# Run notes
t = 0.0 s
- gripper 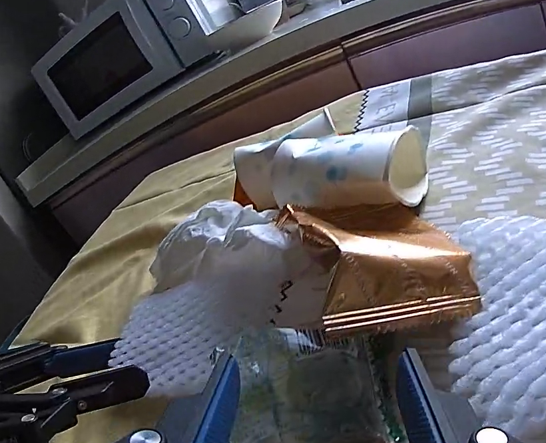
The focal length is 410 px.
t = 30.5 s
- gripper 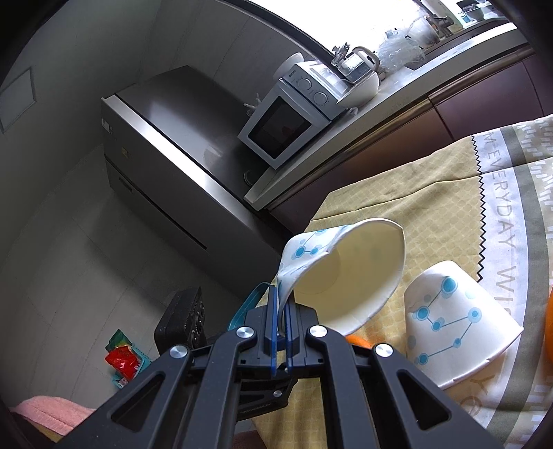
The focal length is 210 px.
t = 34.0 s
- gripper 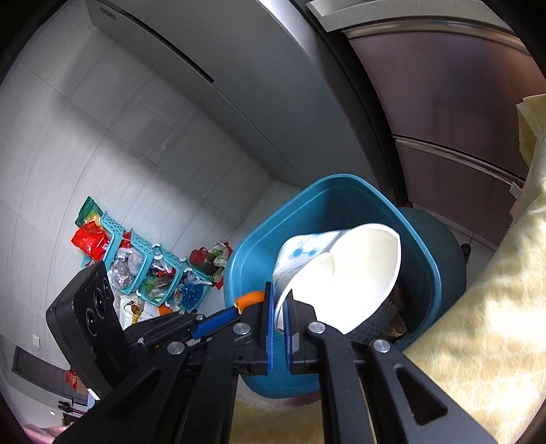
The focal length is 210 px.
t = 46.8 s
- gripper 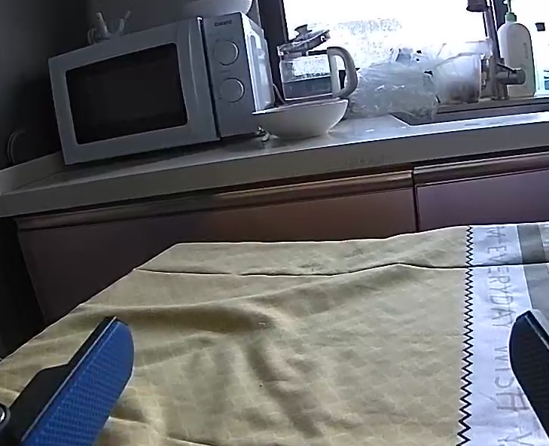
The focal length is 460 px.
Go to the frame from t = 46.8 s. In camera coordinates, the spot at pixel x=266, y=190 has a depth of 0.709 metres.
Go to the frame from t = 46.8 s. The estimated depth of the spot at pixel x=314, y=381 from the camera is 0.281 metres.
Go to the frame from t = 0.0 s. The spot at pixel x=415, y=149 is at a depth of 0.221 metres.
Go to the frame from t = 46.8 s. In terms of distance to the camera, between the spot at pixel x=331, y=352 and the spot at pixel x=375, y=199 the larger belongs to the spot at pixel x=375, y=199.
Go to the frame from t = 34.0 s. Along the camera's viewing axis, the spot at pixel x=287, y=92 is 0.487 metres out.
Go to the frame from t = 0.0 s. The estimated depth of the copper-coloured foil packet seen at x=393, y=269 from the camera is 0.144 metres.
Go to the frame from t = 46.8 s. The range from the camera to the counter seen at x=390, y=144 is 0.669 metres.
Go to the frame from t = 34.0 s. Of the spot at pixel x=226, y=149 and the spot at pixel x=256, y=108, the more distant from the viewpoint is the spot at pixel x=226, y=149.
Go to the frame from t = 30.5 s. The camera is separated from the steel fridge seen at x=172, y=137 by 0.775 metres.
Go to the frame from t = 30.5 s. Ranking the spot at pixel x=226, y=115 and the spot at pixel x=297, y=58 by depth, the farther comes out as the spot at pixel x=226, y=115.
